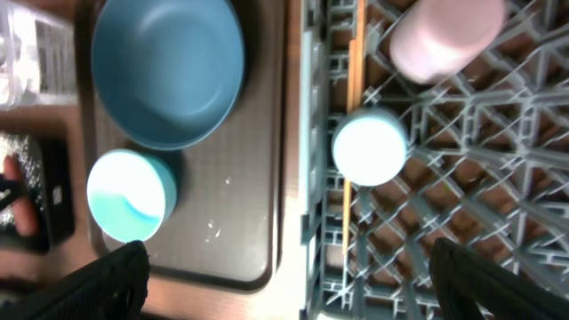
Operator: depth from camera for the pink cup near column 449, row 36
1: 368 millimeters
2: 206 millimeters
3: 115 millimeters
Robot: 2
Operator: Along the optical axis, what's the offset from the spot at pixel column 384, row 114 to the spot at pixel column 404, row 284?
1: 214 millimeters
2: 44 millimeters
3: 126 millimeters
4: 74 millimeters
Robot: 4
Operator: What distance separates the light-blue cup near column 369, row 147 from the spot at pixel column 68, row 32?
1: 432 millimeters
2: 936 millimeters
Robot: 1
Operator: Camera distance of the light-blue cup near column 369, row 147?
1: 27 millimeters
2: 113 millimeters
3: 55 millimeters
4: 229 millimeters
Robot: 4
Operator: Looking at this photo, what's the depth of the spot at pixel column 68, row 32?
1: 780 millimeters
2: 1543 millimeters
3: 394 millimeters
Robot: 3
Operator: What's the distance to the spot at pixel column 506, row 299 from the camera position?
1: 165 millimeters
2: 103 millimeters
3: 64 millimeters
4: 265 millimeters
Robot: 3
